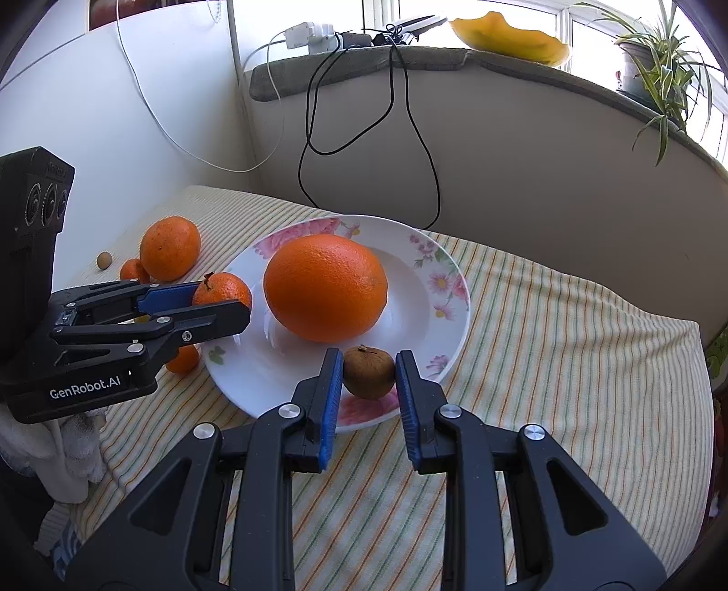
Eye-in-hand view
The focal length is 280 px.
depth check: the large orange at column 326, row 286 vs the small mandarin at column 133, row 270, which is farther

Probably the small mandarin.

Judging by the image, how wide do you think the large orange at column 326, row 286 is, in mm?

71 millimetres wide.

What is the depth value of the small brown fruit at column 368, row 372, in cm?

Maybe 11.2 centimetres.

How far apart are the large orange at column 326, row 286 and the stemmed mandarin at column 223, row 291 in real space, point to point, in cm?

The distance is about 5.7 centimetres.

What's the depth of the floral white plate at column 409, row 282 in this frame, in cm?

The depth is 19.7 centimetres.

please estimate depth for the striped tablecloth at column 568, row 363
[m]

Looks like 0.153 metres.

